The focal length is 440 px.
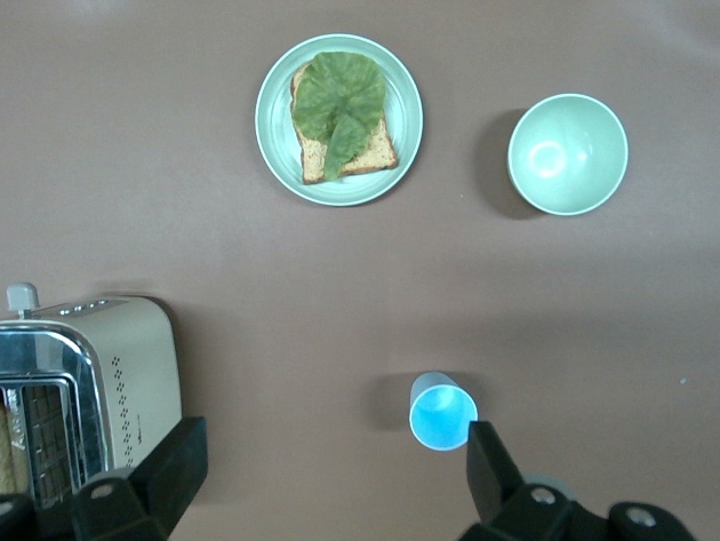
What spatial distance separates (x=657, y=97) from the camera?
0.542 metres

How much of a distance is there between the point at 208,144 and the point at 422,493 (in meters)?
0.537

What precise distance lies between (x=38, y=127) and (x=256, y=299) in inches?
13.66

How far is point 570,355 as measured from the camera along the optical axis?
572 millimetres

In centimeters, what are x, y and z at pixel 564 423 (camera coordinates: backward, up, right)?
(-58.0, -20.4, 27.2)

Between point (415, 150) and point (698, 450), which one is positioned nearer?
point (415, 150)

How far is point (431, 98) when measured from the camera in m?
0.548

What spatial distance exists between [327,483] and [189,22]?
617 millimetres

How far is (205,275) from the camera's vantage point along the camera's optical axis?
0.572 metres

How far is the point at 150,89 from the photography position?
0.553m

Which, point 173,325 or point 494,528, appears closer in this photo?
point 494,528

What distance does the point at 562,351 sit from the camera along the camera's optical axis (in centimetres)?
57.2

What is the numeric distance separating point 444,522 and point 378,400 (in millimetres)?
195

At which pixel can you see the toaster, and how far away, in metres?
(122, 375), 0.441 metres

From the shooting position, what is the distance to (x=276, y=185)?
56.1 centimetres

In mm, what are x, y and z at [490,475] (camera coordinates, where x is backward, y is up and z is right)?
(-119, -56, 36)

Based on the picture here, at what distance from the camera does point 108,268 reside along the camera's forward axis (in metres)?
0.574

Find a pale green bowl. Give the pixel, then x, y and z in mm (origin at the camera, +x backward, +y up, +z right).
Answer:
[567, 152], at (-536, 144, 253)

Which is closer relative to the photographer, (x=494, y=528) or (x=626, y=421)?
(x=494, y=528)
